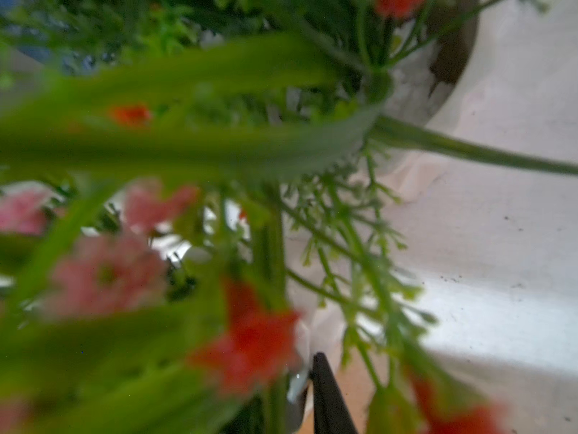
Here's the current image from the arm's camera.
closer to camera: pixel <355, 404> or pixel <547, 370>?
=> pixel <547, 370>
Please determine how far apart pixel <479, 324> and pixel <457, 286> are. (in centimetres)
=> 2.1 cm
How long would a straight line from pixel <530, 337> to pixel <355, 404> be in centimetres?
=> 10.1 cm
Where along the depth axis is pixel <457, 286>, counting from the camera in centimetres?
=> 13.3 cm
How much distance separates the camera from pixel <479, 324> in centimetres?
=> 12.8 cm
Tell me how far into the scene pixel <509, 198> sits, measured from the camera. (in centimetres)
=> 12.7 cm
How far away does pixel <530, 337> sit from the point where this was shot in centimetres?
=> 11.9 cm
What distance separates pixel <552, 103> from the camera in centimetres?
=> 12.4 cm
